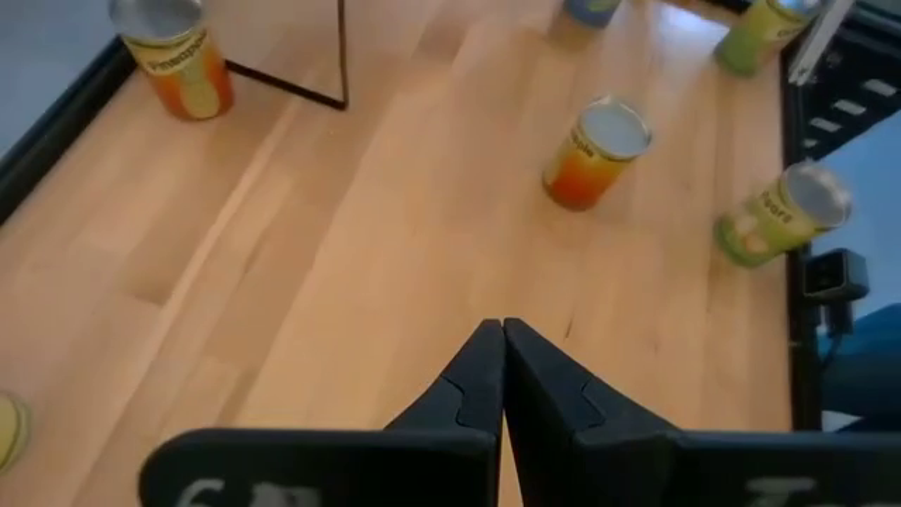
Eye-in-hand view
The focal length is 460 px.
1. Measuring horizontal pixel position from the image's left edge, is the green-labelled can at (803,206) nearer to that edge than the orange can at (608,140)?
No
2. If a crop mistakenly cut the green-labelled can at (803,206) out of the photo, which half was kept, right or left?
Left
